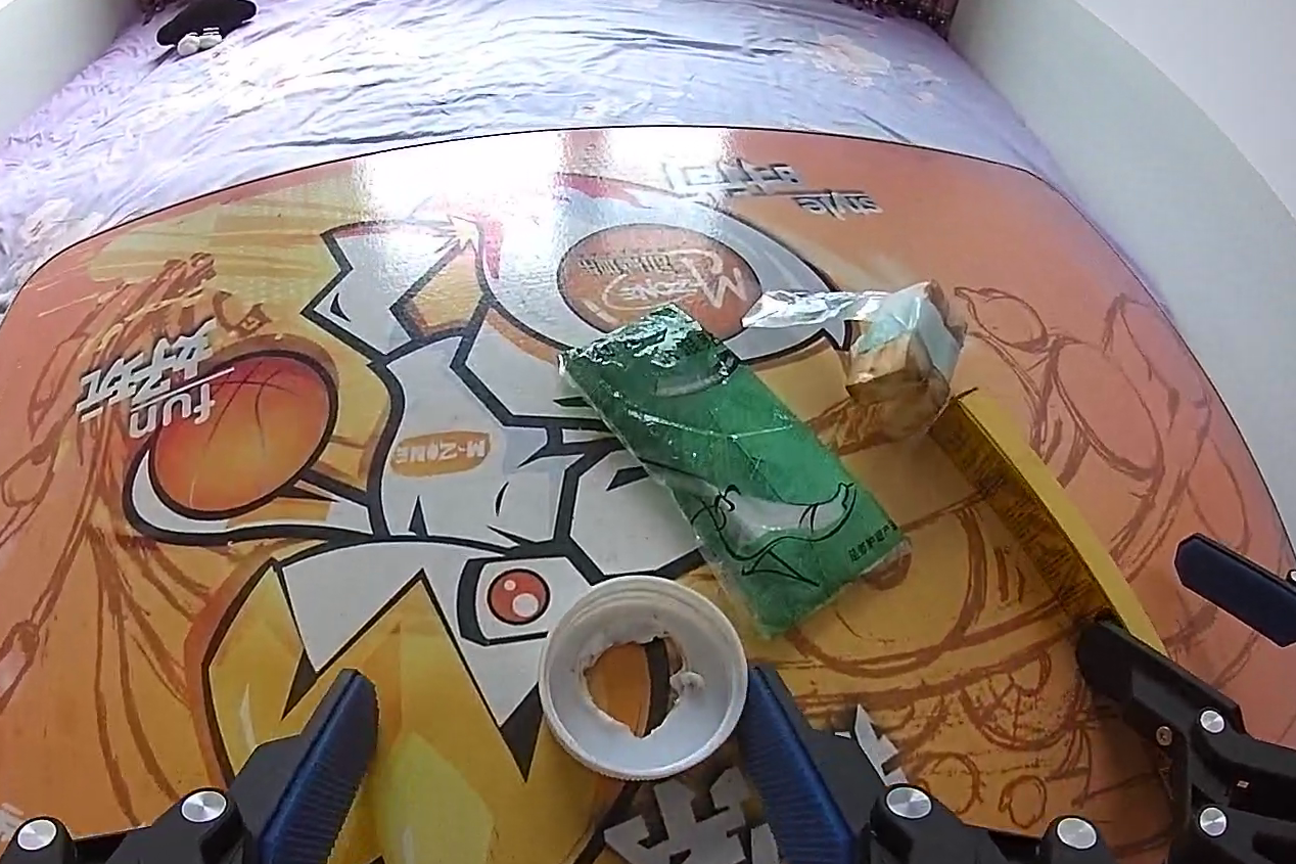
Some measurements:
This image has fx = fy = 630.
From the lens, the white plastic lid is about 0.12 metres away.
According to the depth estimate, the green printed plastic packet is 0.13 metres from the camera.
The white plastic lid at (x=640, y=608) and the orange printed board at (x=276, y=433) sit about 0.11 metres from each other.
